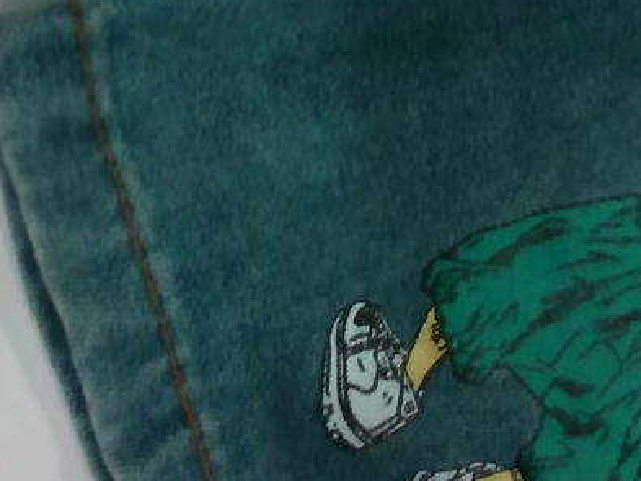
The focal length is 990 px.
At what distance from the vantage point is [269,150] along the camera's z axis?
0.180 meters

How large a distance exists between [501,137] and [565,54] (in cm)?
2.3

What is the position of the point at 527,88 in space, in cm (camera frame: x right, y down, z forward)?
(4.2, -3.1, 20.2)

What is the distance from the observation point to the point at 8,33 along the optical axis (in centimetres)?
15.0

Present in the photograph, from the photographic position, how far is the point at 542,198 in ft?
0.677

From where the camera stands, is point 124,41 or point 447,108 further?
point 447,108

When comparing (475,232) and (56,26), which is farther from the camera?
(475,232)

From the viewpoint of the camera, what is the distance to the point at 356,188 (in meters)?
0.188

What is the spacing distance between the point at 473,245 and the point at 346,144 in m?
0.035

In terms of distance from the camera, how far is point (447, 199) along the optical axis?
19.7cm

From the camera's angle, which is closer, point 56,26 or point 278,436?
point 56,26

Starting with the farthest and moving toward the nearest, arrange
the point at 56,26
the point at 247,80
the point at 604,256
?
1. the point at 604,256
2. the point at 247,80
3. the point at 56,26

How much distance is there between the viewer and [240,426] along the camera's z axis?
0.178 metres

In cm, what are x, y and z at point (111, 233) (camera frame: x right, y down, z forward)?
(-3.5, -0.1, 16.6)

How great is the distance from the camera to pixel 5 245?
0.538 ft

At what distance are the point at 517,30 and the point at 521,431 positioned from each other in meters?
0.081

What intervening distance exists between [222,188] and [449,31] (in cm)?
5.6

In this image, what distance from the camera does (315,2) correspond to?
0.178 m

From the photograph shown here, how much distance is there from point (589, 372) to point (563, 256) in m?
0.025

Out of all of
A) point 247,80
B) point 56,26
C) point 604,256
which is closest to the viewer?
point 56,26

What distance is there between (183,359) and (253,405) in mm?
16

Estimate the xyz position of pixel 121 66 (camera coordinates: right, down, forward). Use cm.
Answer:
(-3.3, -2.9, 16.3)

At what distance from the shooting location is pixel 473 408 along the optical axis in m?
0.198
